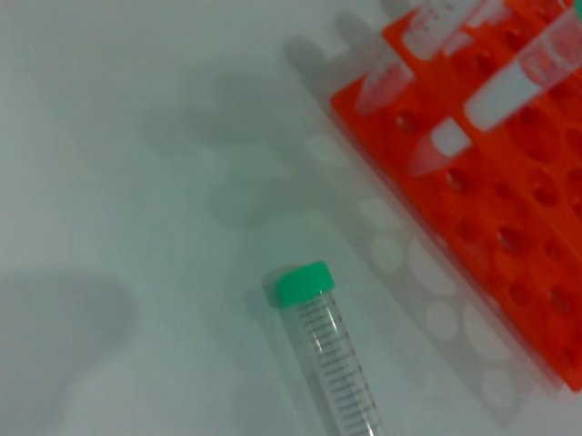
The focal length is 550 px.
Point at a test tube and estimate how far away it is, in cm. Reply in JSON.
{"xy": [304, 291], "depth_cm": 19.7}
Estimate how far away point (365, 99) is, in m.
0.243
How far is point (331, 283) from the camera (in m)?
0.201
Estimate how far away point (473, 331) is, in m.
0.241
